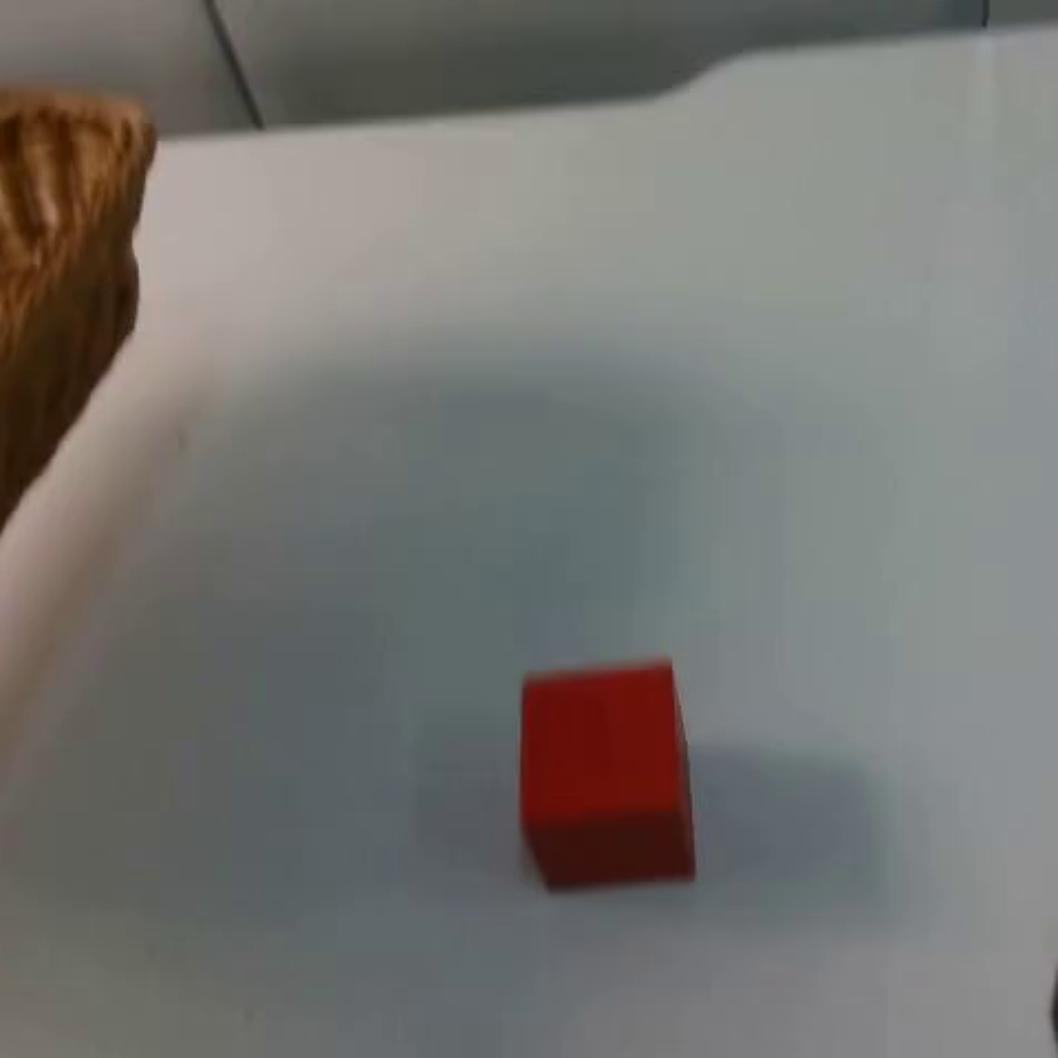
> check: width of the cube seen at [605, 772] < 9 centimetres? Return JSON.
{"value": true}
